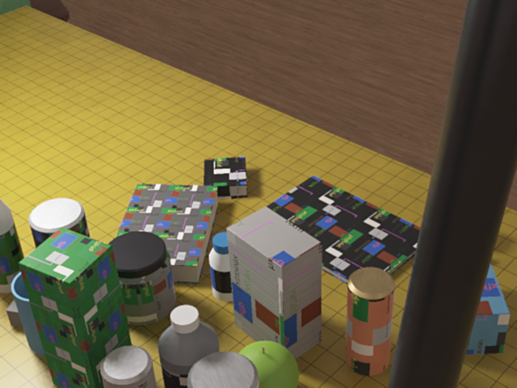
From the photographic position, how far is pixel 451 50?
10.401 feet

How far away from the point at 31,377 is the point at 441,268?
63.5cm

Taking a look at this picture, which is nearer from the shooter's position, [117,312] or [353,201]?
[117,312]

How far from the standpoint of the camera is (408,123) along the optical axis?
2738 mm

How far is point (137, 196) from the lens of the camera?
1225 mm

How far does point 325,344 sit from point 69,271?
34.5 centimetres

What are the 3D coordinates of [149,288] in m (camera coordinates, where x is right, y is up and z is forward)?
(-0.137, -0.120, 1.009)

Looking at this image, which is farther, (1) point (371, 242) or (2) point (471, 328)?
(1) point (371, 242)

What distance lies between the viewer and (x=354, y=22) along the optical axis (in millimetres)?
3429

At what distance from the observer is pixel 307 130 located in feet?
4.666

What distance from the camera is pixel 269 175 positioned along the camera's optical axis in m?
1.313

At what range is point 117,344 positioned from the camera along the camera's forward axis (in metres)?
0.938

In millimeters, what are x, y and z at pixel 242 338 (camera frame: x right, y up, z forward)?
(-20, -184, 1020)

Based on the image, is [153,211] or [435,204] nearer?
[435,204]

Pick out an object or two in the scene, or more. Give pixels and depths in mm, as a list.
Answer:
- box [226, 176]: 1267 mm

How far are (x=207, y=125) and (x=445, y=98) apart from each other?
1.623 metres

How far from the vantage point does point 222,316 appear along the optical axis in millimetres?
1054

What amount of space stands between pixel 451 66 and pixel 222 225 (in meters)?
2.080
